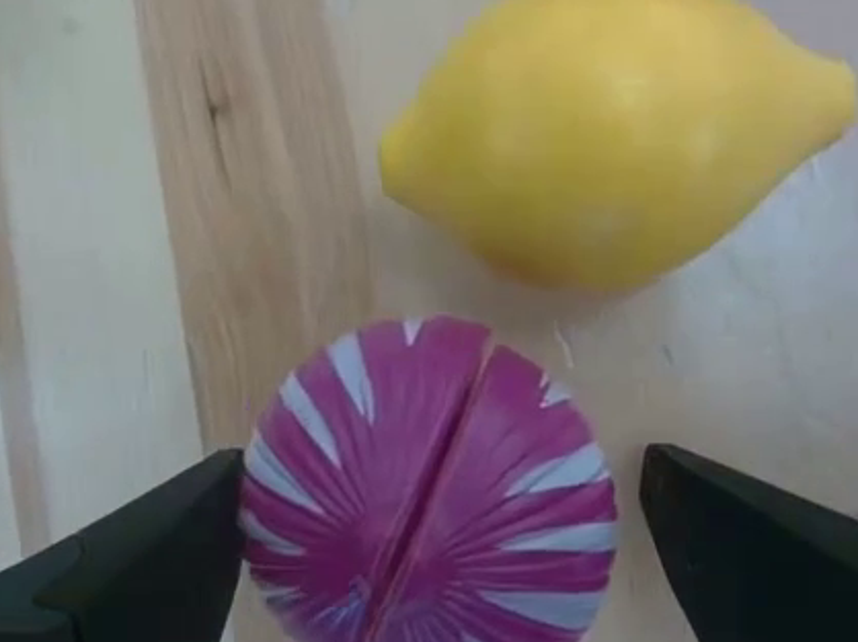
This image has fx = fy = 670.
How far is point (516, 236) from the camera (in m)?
0.09
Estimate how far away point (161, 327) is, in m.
0.13
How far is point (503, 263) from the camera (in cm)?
9.5
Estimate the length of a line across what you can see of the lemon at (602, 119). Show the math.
Actual size: about 4.4 cm
Opposite edges: (466, 29), (746, 215)
Apparent size = sqrt((746 - 466)^2 + (215 - 29)^2) = 336 px
